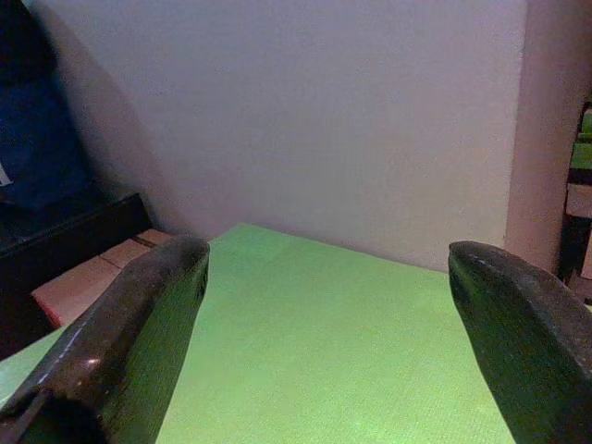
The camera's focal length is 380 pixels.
the camera and the surface at <261, 98> less than 900mm apart?
Answer: Yes
i need the depth for the surface at <277, 105>
In mm, please.
Answer: 572mm
Could you work out the distance between the surface at <376, 183> and the surface at <15, 205>? In mm, please.
Answer: 912mm
Is the surface at <15, 205> nearer the camera than the surface at <234, 252>, or is it the reverse?
Answer: The surface at <234, 252>
Let me know the depth of the surface at <321, 326>. In mm, please.
Answer: 455mm
At what distance from the camera does the surface at <352, 378> appear? In mm, please.
Answer: 380mm
